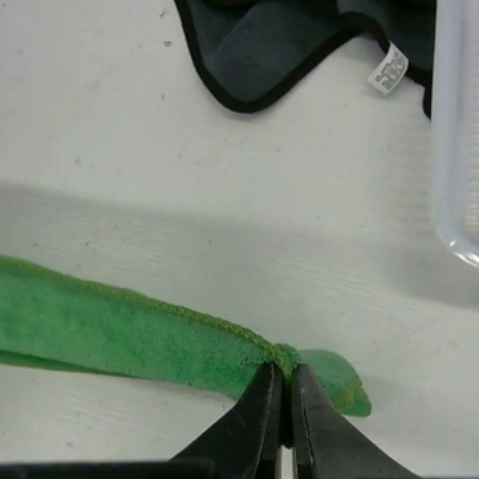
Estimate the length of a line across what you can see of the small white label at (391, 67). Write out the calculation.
Actual size ≈ 3.2 cm
Edges: (377, 90), (401, 53)
Size in the image = √((401 − 377)² + (90 − 53)²) = 44 px
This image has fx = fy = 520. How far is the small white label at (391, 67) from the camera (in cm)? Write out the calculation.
Depth = focal length × actual size ÷ size in the image = 520 × 3.2 ÷ 44 = 37.8 cm
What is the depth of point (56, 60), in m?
0.441
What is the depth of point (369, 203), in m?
0.416
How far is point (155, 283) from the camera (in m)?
0.421
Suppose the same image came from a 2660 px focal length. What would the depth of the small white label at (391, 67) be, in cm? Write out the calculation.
Depth = focal length × actual size ÷ size in the image = 2660 × 3.2 ÷ 44 = 193.5 cm
